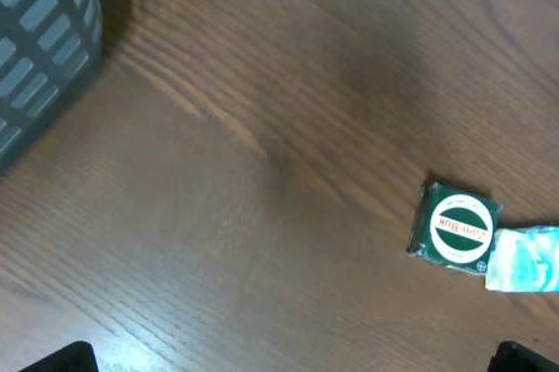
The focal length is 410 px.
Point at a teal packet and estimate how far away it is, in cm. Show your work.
Pixel: (533, 263)
Opposite edges: (531, 228), (533, 292)
Size in pixels = sqrt((533 - 531)**2 + (292 - 228)**2) = 64 px
Physical size ~ 5.3 cm
Distance = focal length * physical size / size in pixels = 410 * 5.3 / 64 = 34.0 cm
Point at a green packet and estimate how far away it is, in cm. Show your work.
Pixel: (458, 216)
Opposite edges: (415, 218), (491, 238)
Size in pixels = sqrt((491 - 415)**2 + (238 - 218)**2) = 79 px
Physical size ~ 6.3 cm
Distance = focal length * physical size / size in pixels = 410 * 6.3 / 79 = 32.7 cm
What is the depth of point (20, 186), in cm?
31.1
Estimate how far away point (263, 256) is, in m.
0.33
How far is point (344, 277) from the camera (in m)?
0.34
